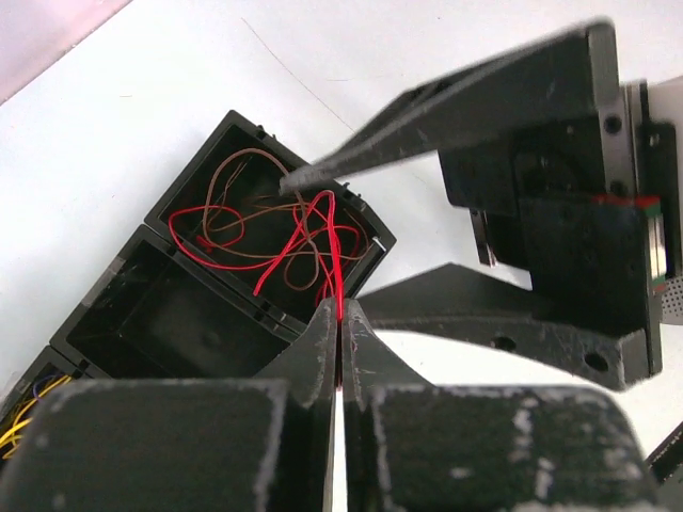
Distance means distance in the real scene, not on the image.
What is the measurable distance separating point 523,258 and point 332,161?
10.6 cm

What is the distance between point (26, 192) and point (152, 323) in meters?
0.189

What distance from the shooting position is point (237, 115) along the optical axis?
0.352m

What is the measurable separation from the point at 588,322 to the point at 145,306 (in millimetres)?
388

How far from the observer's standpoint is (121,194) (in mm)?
422

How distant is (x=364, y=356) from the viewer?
0.092 meters

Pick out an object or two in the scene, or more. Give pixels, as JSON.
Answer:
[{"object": "red wire", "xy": [333, 240]}]

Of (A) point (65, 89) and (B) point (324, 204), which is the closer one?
(B) point (324, 204)

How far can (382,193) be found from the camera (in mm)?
426

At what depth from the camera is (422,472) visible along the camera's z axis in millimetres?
31

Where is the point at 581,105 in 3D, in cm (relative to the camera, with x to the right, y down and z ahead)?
(6.4, -4.2, 11.2)

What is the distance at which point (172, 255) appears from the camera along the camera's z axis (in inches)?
13.31

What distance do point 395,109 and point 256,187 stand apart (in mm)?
259

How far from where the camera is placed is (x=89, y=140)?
0.428m

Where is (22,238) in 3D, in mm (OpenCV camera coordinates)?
(-325, -21, 416)

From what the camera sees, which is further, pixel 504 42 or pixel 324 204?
pixel 504 42

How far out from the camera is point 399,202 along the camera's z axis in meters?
0.426

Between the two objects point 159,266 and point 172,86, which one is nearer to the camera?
point 159,266
